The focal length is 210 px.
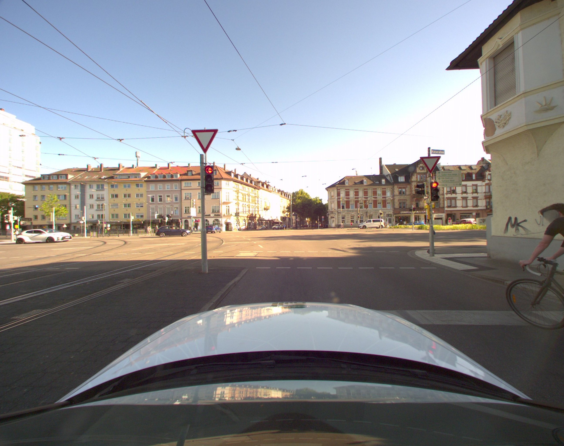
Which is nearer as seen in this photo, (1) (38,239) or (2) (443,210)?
(1) (38,239)

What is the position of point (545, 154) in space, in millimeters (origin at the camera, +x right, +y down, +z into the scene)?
(7294, -1857, 5927)

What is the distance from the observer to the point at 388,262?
305 inches

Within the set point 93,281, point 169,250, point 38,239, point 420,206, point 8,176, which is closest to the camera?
point 93,281

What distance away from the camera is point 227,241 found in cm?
1713

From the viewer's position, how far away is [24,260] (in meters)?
9.57

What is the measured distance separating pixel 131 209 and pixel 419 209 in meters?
78.0

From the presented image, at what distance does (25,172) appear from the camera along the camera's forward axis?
78.8m

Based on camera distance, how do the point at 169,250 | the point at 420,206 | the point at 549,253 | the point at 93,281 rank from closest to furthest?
1. the point at 549,253
2. the point at 93,281
3. the point at 169,250
4. the point at 420,206

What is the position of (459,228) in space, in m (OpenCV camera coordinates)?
(22.75, 0.94, 27.73)

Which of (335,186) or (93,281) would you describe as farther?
(335,186)

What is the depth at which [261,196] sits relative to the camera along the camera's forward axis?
78.3 metres

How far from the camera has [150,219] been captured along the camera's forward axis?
58.3 meters

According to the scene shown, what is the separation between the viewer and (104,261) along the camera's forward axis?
8568 mm

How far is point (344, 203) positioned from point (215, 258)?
52.7 meters

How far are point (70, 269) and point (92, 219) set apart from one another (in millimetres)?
69308

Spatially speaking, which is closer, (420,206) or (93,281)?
(93,281)

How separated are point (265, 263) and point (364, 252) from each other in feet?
17.0

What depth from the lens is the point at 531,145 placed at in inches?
244

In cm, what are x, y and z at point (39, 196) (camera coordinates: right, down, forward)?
(-6876, -683, 5894)

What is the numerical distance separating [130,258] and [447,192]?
7011 cm

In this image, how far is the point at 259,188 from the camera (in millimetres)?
75945

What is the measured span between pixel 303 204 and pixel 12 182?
103689 millimetres
